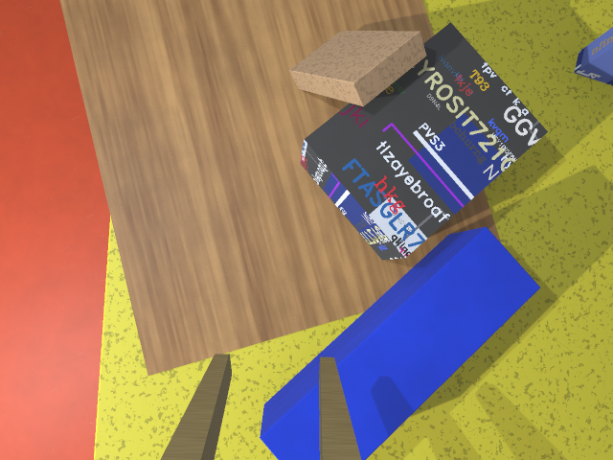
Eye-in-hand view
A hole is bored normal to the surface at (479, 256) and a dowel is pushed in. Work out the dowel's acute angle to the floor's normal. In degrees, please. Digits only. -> 0
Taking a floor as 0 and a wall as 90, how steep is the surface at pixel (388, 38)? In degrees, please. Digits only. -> 49
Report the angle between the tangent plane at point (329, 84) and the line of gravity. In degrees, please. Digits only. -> 0
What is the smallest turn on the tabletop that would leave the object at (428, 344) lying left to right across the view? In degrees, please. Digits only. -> 41
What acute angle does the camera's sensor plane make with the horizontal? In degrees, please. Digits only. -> 7
